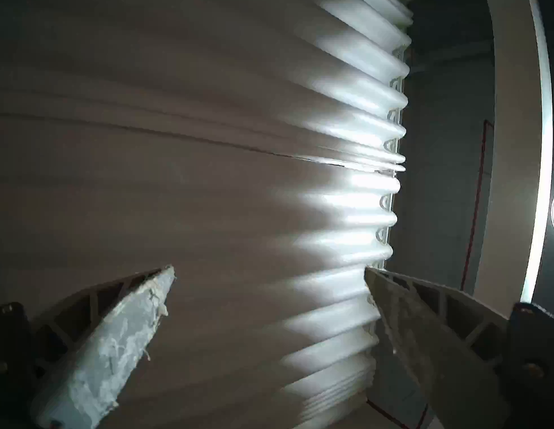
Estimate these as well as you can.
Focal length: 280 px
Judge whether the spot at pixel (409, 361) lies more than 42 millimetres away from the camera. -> yes
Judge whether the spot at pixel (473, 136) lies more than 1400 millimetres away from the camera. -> yes
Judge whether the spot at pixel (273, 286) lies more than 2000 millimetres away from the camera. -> no
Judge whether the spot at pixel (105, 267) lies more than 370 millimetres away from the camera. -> yes
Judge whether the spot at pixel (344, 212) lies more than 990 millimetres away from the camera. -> yes
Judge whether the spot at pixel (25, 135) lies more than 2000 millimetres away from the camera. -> no
